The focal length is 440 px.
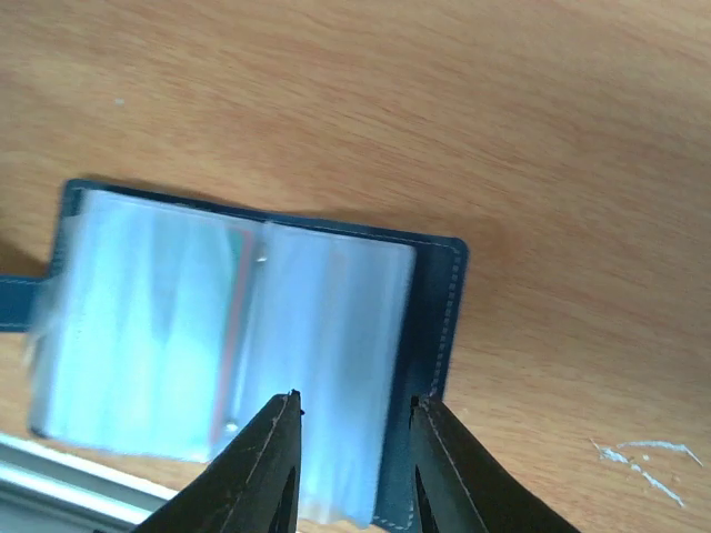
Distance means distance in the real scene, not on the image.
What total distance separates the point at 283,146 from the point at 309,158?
0.037 feet

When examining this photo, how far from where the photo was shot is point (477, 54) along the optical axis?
0.586 feet

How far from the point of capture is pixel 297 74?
0.18 metres

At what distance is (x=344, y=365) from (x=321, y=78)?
11.5 cm

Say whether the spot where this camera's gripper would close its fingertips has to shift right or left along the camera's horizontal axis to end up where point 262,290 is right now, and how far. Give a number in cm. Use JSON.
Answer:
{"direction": "left", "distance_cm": 3.5}

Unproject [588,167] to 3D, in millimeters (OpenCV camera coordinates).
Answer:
(98, -40, 181)

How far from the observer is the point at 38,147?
0.567 ft

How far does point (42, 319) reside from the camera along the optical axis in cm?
16.5

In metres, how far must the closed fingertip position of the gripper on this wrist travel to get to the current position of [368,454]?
0.08

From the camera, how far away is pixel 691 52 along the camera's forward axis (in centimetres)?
18.2

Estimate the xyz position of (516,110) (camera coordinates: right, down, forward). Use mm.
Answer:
(68, -63, 179)

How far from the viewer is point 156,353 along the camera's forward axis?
16.4 cm

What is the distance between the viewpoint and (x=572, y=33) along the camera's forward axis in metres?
0.18

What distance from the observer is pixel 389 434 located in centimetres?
16.8

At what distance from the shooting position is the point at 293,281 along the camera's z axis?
0.553 ft

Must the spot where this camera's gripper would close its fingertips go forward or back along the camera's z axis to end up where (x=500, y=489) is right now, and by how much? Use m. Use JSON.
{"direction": "back", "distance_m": 0.039}

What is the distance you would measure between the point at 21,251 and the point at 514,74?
0.21 meters

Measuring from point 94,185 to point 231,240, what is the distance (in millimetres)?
61

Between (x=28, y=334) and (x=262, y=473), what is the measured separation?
0.508 feet

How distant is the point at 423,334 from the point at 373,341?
0.83 inches

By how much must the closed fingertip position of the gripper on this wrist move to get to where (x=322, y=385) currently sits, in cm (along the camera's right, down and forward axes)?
(-1.2, 1.3, 7.2)

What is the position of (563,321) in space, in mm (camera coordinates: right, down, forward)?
(88, 24, 181)
